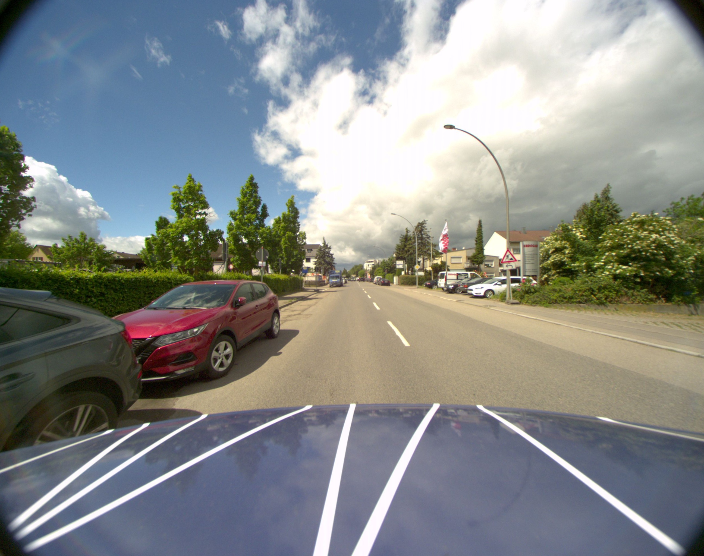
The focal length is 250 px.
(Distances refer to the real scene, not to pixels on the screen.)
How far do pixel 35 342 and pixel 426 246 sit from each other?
156ft

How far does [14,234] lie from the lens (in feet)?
15.9

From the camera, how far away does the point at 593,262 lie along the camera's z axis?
13480 millimetres

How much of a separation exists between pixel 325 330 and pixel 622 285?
1490 cm

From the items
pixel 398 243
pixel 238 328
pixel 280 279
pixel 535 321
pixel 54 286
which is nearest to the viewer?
pixel 238 328

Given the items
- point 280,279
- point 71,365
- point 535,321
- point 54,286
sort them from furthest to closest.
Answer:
point 280,279 → point 535,321 → point 54,286 → point 71,365

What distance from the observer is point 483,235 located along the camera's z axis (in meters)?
44.0

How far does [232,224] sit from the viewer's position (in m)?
16.6

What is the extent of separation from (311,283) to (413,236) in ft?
69.7

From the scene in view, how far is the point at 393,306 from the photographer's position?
45.2 feet

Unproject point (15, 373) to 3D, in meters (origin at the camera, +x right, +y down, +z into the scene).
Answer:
(-2.18, 0.60, 1.60)

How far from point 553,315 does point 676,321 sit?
443cm

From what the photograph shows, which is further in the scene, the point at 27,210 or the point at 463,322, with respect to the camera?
the point at 463,322

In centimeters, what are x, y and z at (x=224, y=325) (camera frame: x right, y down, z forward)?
(-220, 75, 420)

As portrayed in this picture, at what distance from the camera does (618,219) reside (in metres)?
28.6

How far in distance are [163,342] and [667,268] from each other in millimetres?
19499

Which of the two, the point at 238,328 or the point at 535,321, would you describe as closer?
the point at 238,328

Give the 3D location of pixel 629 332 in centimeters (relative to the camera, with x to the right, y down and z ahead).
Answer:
(776, 146, 694)

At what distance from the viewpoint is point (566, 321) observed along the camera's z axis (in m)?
8.79

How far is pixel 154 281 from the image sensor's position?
28.1 feet

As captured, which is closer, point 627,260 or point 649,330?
point 649,330

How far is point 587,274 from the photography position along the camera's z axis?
541 inches

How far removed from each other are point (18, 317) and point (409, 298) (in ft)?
59.4
